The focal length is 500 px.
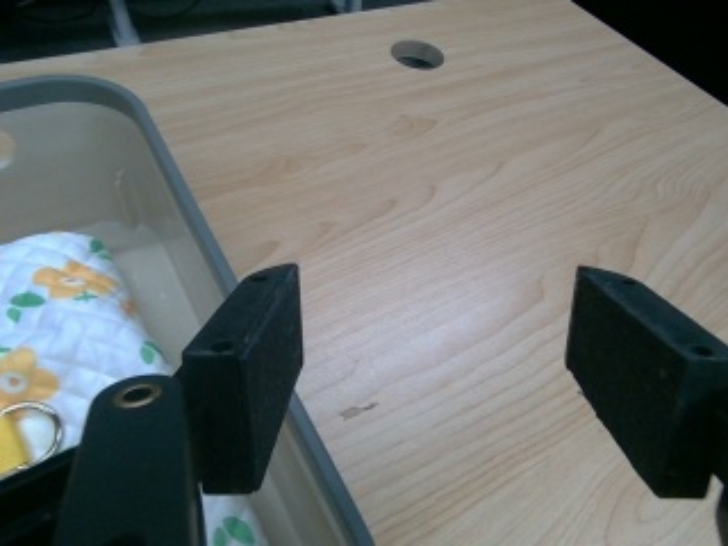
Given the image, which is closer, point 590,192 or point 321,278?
point 321,278

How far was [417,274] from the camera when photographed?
0.967ft

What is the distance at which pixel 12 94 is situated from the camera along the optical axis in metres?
0.220

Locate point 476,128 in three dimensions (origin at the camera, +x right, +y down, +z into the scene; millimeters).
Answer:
(90, -115, 389)

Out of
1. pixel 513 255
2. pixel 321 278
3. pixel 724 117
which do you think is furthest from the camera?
pixel 724 117

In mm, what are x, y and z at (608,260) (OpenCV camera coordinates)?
(162, -8, 318)

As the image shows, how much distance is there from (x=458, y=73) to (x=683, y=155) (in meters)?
0.204

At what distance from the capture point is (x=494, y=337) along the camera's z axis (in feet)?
0.895

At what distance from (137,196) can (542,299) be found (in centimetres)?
23.8

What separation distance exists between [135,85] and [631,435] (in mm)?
399

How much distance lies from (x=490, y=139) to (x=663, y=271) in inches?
6.23

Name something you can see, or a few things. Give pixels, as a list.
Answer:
- small metal ring (30, 417)

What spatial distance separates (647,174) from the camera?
379mm

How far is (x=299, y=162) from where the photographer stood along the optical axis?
13.49 inches

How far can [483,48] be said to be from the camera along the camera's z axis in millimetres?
468

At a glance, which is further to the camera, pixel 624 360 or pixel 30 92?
pixel 30 92

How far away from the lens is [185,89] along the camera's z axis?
0.376 m

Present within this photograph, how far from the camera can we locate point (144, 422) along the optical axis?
6.2 cm
